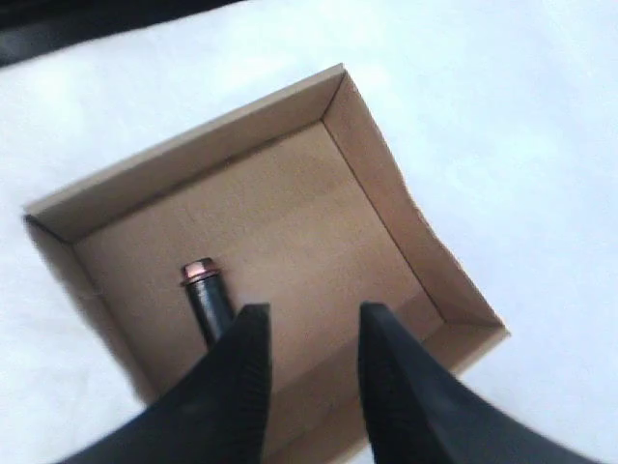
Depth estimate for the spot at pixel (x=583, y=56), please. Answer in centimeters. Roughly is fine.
It's roughly 37 centimeters from the lens.
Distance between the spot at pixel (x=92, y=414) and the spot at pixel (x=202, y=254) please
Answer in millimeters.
About 90 millimeters apart.
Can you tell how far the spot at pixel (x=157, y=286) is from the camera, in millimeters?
I'd estimate 247 millimeters.
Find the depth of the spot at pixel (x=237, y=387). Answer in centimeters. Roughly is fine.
Roughly 8 centimeters.
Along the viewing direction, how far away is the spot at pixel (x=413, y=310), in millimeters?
I'd estimate 284 millimeters.
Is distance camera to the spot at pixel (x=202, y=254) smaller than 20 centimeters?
No
